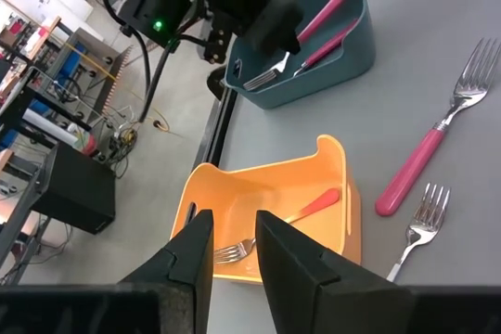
> Assuming x increases rightward, does the rounded orange plastic bin @ (330, 167) have a smaller x-coordinate than the image's centre pixel?
Options: no | yes
no
> Viewed in portrait after a clockwise quarter-turn, does the rounded orange plastic bin @ (330, 167) lie toward the top or bottom?
Options: top | bottom
bottom
